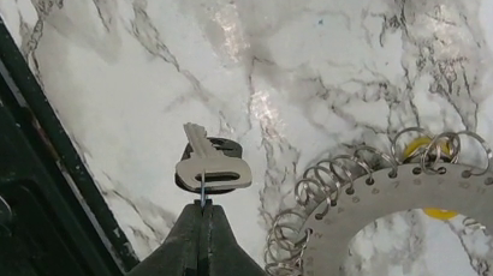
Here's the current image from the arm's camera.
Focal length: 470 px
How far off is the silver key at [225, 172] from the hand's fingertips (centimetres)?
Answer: 1.6 cm.
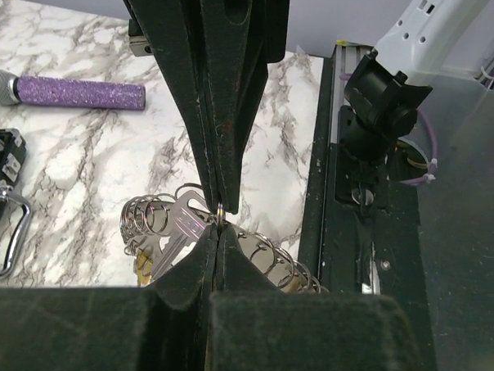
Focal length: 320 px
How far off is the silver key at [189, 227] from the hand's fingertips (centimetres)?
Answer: 1.6 cm.
